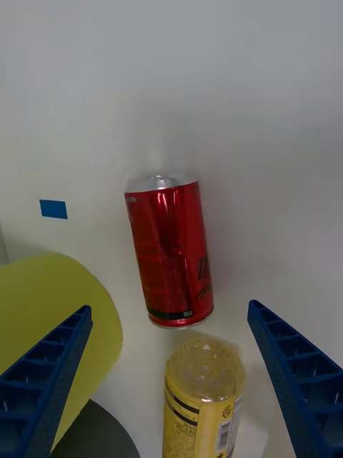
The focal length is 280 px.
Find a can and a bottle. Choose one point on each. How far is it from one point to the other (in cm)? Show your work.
Can: pixel (170, 252), depth: about 18.5 cm
Bottle: pixel (200, 401), depth: about 19.3 cm
Offset in the image plane: about 10.6 cm
Depth offset = 19.3 - 18.5 = 0.8 cm
Total distance = sqrt(offset in the image plane^2 + depth offset^2) = sqrt(10.6^2 + 0.8^2) = 10.6 cm
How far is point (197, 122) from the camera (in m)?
0.200
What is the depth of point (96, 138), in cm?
24.3
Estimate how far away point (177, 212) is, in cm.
17.8
